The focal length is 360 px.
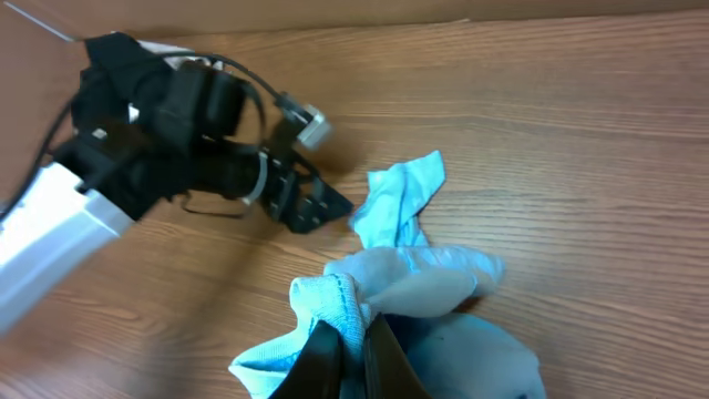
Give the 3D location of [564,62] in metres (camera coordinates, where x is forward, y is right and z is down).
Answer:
(0.478, 0.286, -0.182)

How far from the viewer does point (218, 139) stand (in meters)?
0.356

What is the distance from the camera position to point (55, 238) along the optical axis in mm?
268

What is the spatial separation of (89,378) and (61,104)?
596mm

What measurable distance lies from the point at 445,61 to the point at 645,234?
1.111ft

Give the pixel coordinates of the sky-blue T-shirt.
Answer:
[427, 282]

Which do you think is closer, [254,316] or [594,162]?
[594,162]

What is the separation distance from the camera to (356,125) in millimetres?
559

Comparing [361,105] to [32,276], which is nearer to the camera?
[32,276]

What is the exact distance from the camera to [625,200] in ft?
1.383

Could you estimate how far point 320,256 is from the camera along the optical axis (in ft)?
1.737

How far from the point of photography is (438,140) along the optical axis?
0.511 m

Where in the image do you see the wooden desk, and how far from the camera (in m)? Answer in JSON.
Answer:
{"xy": [576, 132], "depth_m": 0.455}

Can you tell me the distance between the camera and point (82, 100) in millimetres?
633

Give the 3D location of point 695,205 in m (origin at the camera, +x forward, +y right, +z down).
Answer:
(0.399, 0.386, 0.008)

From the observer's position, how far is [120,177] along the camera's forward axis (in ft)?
0.931

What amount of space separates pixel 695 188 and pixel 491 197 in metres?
0.216

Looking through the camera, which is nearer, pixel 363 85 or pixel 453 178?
pixel 453 178

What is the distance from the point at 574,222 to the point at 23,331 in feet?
3.192
